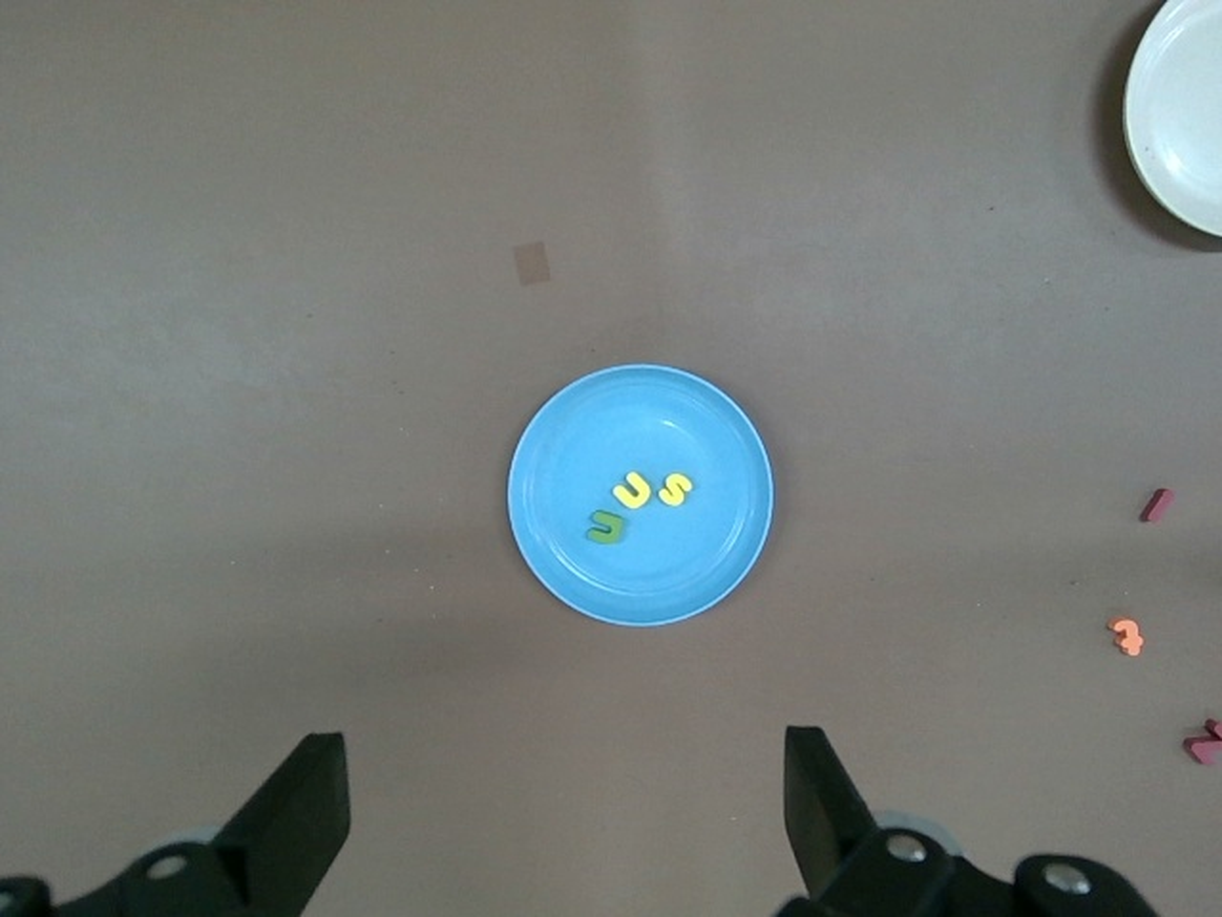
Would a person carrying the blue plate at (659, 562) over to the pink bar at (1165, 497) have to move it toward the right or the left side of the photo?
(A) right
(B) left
(A)

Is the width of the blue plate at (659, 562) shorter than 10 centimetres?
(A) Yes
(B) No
(B)

